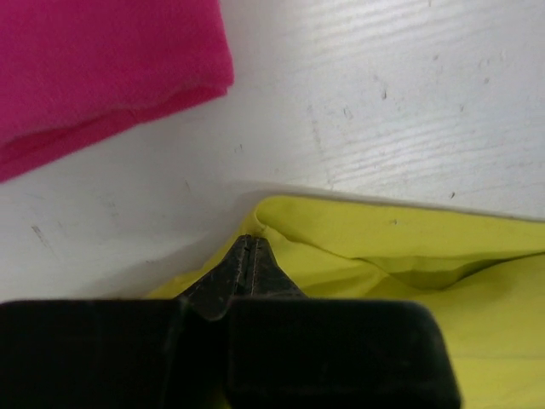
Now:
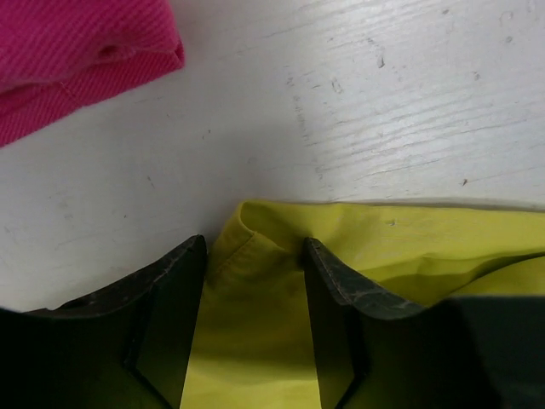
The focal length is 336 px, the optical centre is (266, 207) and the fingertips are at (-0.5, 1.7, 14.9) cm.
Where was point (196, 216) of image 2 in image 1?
[223, 216]
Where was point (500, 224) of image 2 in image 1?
[482, 231]
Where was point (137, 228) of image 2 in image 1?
[172, 227]
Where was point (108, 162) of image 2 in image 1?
[154, 169]
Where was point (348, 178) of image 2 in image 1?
[355, 188]
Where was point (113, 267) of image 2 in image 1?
[148, 261]
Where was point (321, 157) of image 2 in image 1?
[332, 170]
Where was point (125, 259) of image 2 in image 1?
[159, 254]
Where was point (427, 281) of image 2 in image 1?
[421, 277]
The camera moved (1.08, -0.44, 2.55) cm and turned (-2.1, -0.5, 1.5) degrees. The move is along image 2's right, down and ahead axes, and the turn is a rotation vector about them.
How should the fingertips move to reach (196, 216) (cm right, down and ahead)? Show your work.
In image 1: (223, 216)
Lens distortion: small
Without the rotation = (223, 216) rotated by (2.1, 0.5, -1.5) degrees = (226, 205)
Disparity in x = 226 - 196 = 30 px
Pixels from centre = 226 - 266 = -40 px
Depth = (focal length · move right - pixels from centre · move ahead) / disparity = (336 · 1.08 - (-40) · 2.55) / 30 = (362.88 - (-102)) / 30 = 464.88 / 30 = 15.5 cm
Right of the camera = (x - centre x) · depth / focal length = (196 - 266) · 15.5 / 336 = -3.2 cm
Down from the camera = (y - centre y) · depth / focal length = (216 - 207) · 15.5 / 336 = 0.4 cm
Offset = (right, down, depth) - fingertips = (-3.2, 0.4, 15.5) - (-0.5, 1.7, 14.9) = (-2.7, -1.3, 0.6) cm
Between the fingers? maybe
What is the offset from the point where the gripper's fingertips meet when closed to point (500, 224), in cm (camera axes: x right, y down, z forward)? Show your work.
In image 1: (482, 231)
Lens distortion: small
Without the rotation = (482, 231) rotated by (2.1, 0.5, -1.5) degrees = (486, 213)
Disparity in x = 486 - 500 = -14 px
Pixels from centre = 486 - 266 = 220 px
Depth = (focal length · move right - pixels from centre · move ahead) / disparity = (336 · 1.08 - 220 · 2.55) / (-14) = (362.88 - 561) / (-14) = -198.12 / (-14) = 14.2 cm
Right of the camera ≈ 10.1 cm
Down from the camera ≈ 0.7 cm
Offset = (right, down, depth) - fingertips = (10.1, 0.7, 14.2) - (-0.5, 1.7, 14.9) = (10.6, -1.0, -0.7) cm
Between the fingers? no
